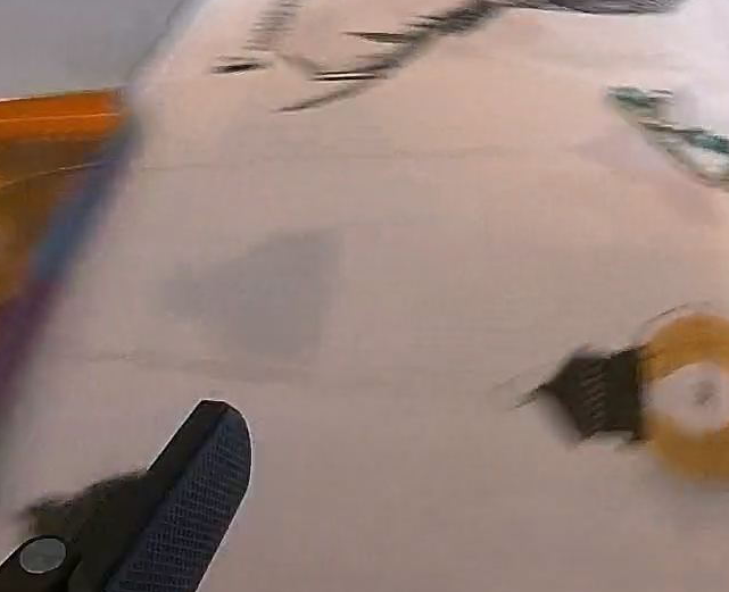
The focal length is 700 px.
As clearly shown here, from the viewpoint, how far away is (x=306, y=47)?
0.342m

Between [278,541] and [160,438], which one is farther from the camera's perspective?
[160,438]

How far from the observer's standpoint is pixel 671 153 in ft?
0.806

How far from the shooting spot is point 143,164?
315 mm

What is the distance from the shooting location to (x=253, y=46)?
35.6 cm

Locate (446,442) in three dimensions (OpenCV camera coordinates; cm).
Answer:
(2.3, 4.3, 20.3)

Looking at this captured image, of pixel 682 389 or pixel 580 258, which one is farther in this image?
pixel 580 258

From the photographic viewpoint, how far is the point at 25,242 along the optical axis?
30.5cm

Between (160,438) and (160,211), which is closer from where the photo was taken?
(160,438)

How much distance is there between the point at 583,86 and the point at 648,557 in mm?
198

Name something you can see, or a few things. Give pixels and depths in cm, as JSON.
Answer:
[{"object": "white printed cloth", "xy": [412, 240], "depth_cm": 25.1}]

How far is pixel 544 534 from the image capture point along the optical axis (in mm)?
180

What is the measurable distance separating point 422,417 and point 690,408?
0.080 meters

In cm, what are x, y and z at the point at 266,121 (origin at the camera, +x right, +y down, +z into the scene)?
(-4.6, -7.8, 31.2)

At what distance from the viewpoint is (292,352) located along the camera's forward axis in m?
0.235

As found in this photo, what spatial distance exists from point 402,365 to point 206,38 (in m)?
0.247

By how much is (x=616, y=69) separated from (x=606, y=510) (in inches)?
7.69

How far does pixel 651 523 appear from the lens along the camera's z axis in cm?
17.3
